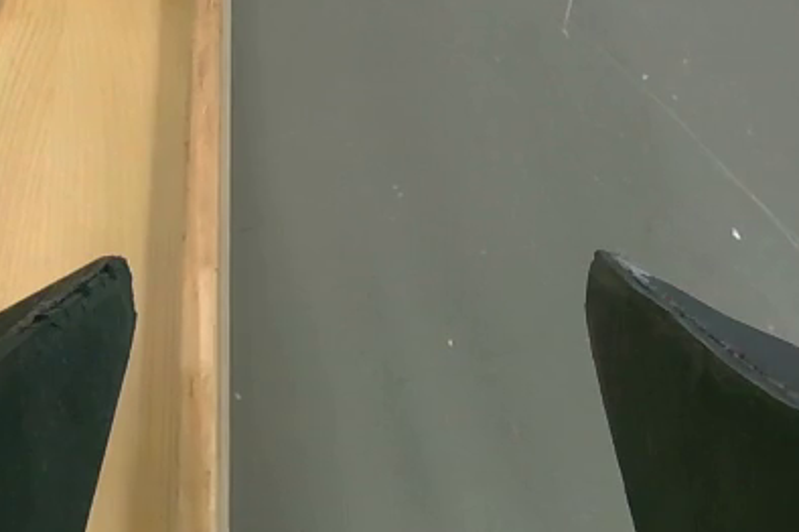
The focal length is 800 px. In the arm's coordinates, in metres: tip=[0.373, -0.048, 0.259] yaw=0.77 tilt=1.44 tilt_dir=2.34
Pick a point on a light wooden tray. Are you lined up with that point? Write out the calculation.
Light wooden tray: at (78, 149)
Going straight down, the gripper lands at: (343, 505)
Offset right in the image ≈ -0.148 m
Offset up in the image ≈ 0.178 m
Image right, in the arm's axes = (cos(yaw), sin(yaw)) = (cos(0.77), sin(0.77)) = (0.718, 0.696)
Image up, in the arm's axes = (-sin(yaw), cos(yaw)) = (-0.696, 0.718)
Move = offset right × image right + offset up × image up = -0.148 × (0.718, 0.696) + 0.178 × (-0.696, 0.718) = (-0.230, 0.025) m
Goal = tip + move = (0.373, -0.048) + (-0.230, 0.025) = (0.143, -0.023) m
Distance to move = √((-0.230)² + 0.025²) = 0.231 m
Lined up (within 0.02 m)? 0.231 ≥ 0.02, so no
